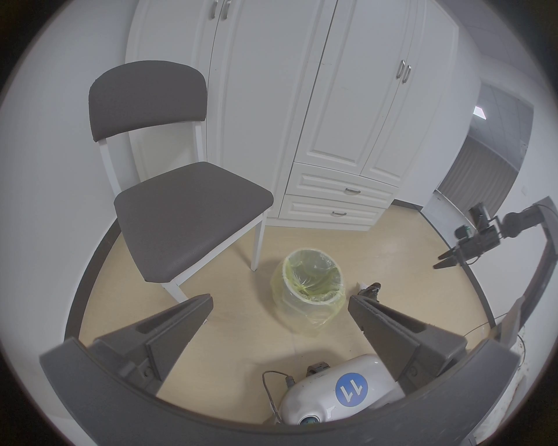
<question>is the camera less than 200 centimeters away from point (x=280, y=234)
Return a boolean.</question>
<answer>True</answer>
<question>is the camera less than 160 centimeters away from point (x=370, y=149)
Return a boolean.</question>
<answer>True</answer>
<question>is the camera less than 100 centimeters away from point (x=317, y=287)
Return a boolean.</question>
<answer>True</answer>
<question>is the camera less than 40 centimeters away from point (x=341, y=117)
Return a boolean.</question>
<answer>False</answer>
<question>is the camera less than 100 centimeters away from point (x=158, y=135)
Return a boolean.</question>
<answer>True</answer>
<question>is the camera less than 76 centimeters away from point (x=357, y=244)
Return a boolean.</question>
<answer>False</answer>
